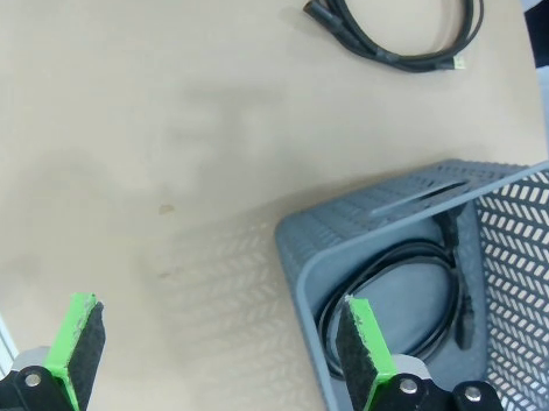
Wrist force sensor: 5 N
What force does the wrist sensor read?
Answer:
5 N
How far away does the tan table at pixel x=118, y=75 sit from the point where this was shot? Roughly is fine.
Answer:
Roughly 32 cm.
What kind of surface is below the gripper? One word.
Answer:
Table
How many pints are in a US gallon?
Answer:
8 pints
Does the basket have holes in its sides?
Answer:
Yes, it does.
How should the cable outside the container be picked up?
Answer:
Grip it gently around the coiled part and lift slowly so that it doesn't unravel or snag.
